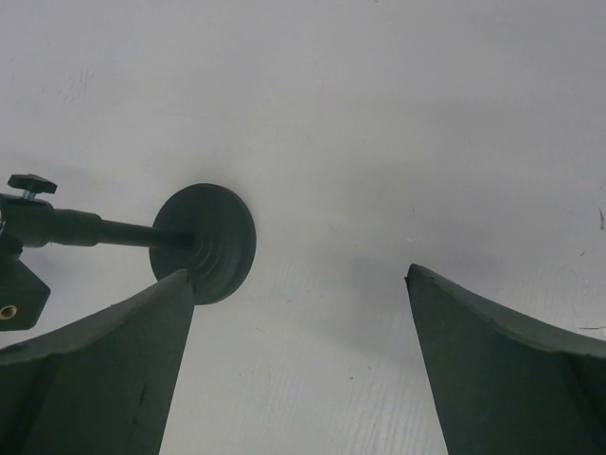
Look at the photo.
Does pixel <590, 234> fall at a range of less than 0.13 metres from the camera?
Nope
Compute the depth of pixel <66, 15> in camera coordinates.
It's roughly 0.481 metres from the lens.
